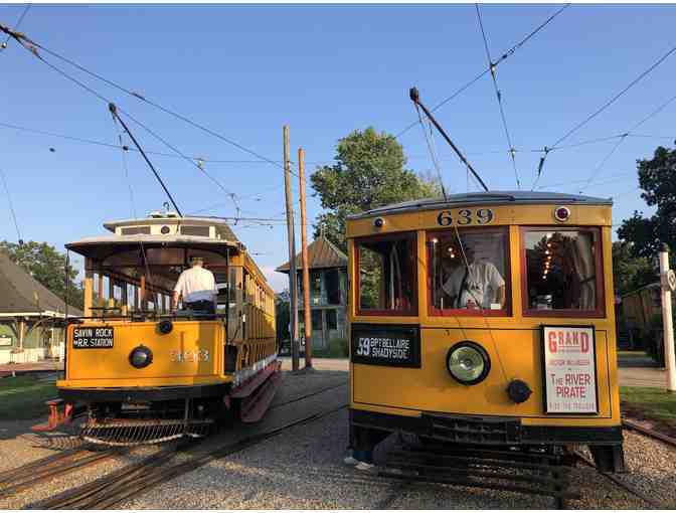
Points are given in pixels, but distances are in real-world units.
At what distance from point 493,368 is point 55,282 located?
209 feet

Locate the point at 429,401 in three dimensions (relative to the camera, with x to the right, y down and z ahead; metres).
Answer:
(0.82, 1.30, 5.18)

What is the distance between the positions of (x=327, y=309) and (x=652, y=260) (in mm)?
19860

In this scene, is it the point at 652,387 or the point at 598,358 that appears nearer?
the point at 598,358

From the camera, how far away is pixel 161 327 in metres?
7.02

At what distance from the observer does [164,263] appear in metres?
8.47

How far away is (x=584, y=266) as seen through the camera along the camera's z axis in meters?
5.12

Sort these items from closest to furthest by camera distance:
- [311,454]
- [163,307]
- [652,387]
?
[311,454] < [163,307] < [652,387]

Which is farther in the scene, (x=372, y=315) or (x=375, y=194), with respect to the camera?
(x=375, y=194)

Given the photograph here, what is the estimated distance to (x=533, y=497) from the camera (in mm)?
4992

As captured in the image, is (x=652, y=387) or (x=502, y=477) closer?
(x=502, y=477)

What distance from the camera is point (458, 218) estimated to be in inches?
208

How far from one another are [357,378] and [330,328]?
33.8 metres

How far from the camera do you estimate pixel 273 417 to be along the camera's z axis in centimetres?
985

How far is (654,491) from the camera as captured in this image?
5.12 m

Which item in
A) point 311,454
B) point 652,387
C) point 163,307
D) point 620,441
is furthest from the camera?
point 652,387

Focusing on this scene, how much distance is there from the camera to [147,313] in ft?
24.2

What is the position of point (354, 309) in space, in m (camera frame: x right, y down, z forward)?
(0.17, 0.54, 5.95)

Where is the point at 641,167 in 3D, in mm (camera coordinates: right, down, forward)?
(15502, -4550, 29516)

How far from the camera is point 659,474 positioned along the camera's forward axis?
5676mm

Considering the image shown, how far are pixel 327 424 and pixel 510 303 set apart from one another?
15.2 feet

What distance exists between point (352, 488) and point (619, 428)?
2.38 metres

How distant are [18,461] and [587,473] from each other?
6392mm
